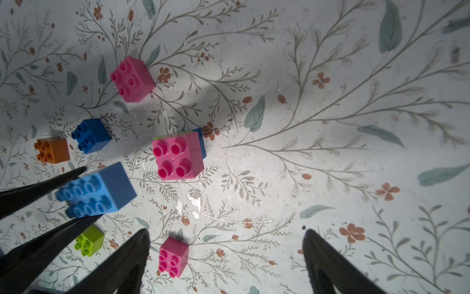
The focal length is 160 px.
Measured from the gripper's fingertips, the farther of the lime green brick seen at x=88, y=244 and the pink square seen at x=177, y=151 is the lime green brick.
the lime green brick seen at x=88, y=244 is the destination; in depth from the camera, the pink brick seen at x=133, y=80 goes farther
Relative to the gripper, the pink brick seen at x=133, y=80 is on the left.
